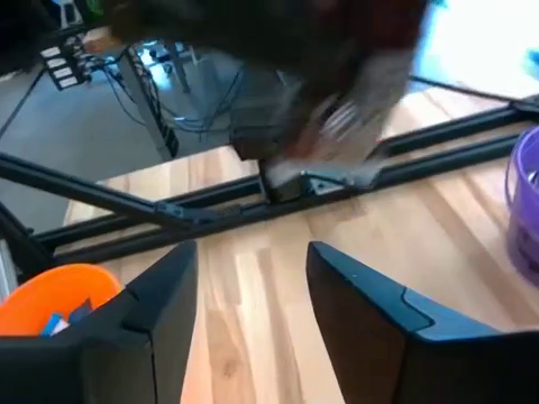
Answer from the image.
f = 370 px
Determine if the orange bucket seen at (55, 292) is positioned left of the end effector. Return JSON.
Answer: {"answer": true}
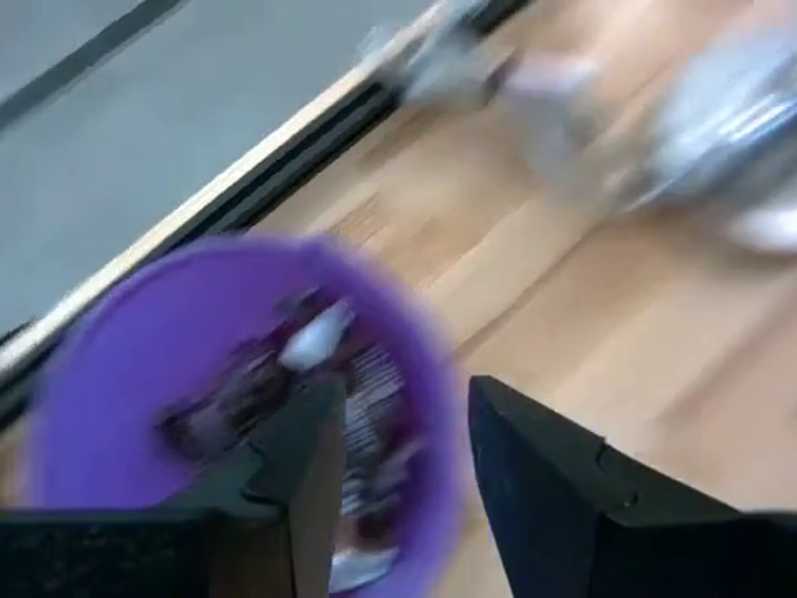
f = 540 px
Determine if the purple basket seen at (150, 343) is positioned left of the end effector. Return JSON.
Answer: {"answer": true}
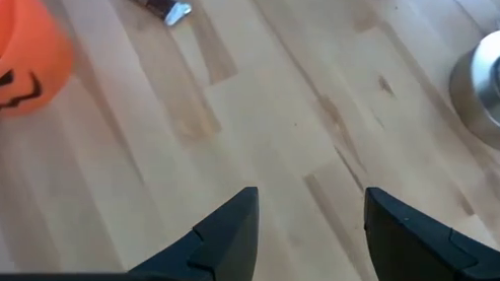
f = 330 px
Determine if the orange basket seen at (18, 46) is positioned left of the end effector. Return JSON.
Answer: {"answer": true}
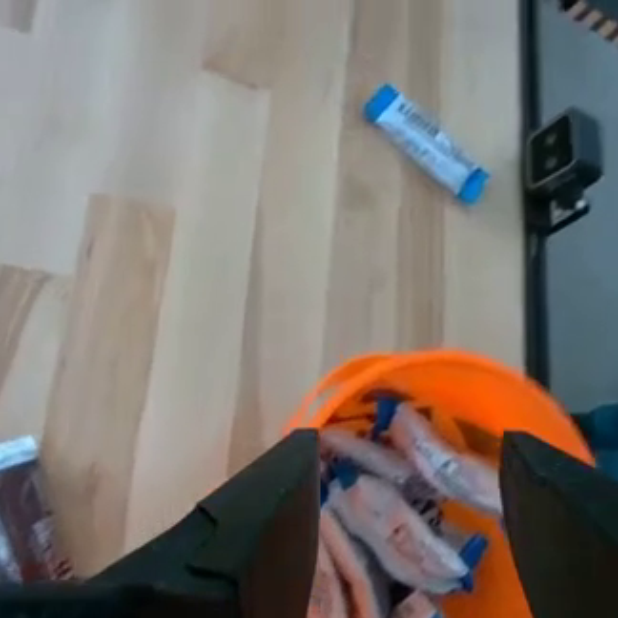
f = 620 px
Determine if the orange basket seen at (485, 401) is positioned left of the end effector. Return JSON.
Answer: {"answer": false}
